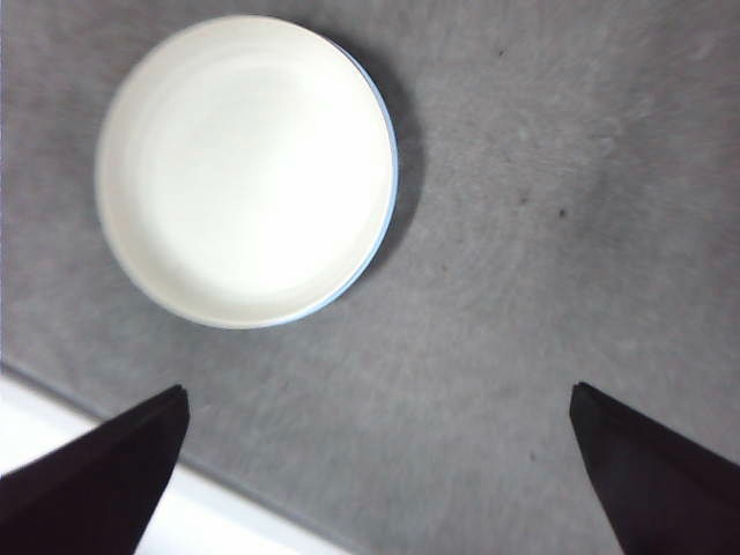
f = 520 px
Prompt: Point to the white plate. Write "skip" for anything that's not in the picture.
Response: (245,168)

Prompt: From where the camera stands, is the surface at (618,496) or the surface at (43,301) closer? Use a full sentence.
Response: Between the surface at (618,496) and the surface at (43,301), the one closer to the camera is the surface at (618,496).

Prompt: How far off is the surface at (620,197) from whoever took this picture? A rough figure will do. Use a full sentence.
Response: The distance between the camera and the surface at (620,197) comes out to 12 inches.

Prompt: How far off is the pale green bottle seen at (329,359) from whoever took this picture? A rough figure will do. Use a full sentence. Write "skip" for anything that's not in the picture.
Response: skip

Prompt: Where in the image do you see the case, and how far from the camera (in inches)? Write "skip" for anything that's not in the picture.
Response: skip

